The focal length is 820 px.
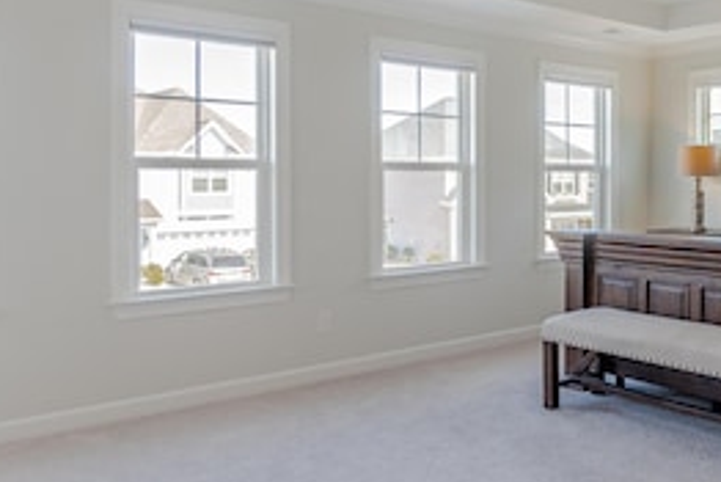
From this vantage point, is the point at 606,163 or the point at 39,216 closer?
the point at 39,216

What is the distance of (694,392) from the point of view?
3930 millimetres

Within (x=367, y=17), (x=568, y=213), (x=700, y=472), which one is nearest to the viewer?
(x=700, y=472)

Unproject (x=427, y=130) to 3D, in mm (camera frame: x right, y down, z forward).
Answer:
(508, -781, 5854)

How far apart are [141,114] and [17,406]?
159cm

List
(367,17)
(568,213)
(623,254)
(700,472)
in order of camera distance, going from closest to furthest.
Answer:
1. (700,472)
2. (623,254)
3. (367,17)
4. (568,213)

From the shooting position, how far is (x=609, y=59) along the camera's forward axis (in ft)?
21.8

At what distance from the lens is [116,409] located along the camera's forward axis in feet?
15.7

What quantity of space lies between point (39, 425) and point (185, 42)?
213 cm

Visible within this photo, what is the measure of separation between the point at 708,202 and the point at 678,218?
352 millimetres

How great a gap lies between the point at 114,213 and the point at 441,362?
2.25m

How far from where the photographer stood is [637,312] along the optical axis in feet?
14.2

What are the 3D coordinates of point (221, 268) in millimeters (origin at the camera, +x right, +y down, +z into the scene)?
(-749, 154, 5164)

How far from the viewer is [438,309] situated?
19.2 feet

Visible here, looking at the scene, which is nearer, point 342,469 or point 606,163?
point 342,469

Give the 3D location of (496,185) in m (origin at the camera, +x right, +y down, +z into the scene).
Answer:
(1.04, -0.41, 6.09)

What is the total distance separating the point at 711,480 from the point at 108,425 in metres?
3.05

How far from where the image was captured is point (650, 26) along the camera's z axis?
19.7 feet

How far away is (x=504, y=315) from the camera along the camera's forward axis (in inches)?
244

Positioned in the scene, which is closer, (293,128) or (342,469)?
(342,469)

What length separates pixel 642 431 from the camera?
388 centimetres

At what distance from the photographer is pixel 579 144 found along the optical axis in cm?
664

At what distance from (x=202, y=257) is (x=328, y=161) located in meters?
0.96
